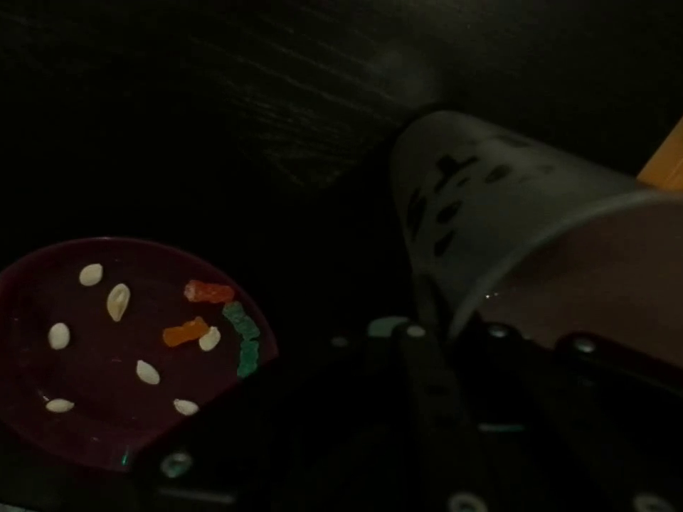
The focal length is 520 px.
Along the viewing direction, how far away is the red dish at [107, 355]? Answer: 34.2 centimeters.
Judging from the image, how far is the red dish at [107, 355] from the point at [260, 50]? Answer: 21.8 centimeters.
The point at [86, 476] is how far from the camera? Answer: 39.5 centimeters.
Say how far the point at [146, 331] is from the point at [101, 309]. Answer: 3.1 centimeters.
